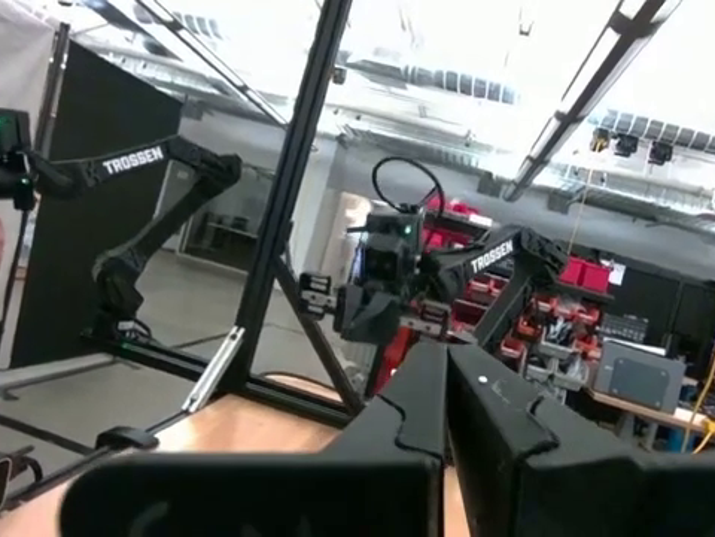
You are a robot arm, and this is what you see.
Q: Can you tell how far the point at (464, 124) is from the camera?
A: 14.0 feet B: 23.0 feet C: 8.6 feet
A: A
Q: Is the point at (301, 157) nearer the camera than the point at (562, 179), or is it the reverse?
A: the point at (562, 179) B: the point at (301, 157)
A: B
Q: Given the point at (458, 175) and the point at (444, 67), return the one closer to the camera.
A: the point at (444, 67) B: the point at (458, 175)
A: A
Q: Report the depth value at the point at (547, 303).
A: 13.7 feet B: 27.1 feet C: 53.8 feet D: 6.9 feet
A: D
